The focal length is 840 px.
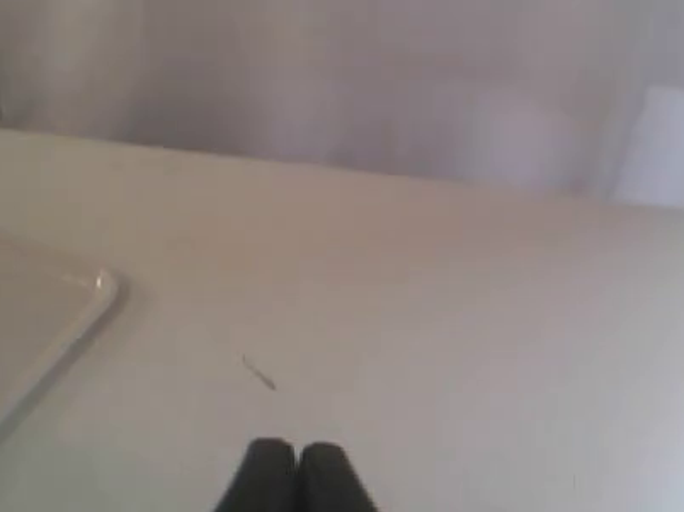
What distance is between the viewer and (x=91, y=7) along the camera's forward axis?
2.422 ft

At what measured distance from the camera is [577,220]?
73.4cm

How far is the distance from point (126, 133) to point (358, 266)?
0.995 feet

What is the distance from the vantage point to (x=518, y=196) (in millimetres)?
758

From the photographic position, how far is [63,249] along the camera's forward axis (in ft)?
2.187

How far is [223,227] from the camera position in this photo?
2.307 feet

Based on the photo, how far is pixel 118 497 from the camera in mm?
489

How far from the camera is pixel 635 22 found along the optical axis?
696mm

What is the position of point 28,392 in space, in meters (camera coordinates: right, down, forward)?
(-0.209, 0.090, 0.547)

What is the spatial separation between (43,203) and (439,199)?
346mm

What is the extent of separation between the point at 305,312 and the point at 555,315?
0.187 m

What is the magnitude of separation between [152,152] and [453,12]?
0.301 metres

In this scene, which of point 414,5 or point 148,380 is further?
point 414,5

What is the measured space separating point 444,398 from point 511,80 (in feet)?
1.022

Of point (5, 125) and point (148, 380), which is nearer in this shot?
point (148, 380)

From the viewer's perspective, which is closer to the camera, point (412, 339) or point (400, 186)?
point (412, 339)

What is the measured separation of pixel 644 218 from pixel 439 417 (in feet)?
0.997

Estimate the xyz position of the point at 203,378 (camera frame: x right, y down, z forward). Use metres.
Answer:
(-0.095, 0.084, 0.567)

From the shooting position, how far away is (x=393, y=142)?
0.793m

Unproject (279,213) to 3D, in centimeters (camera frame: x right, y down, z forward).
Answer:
(-5.4, -3.7, 72.2)

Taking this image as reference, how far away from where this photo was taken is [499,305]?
0.643 meters
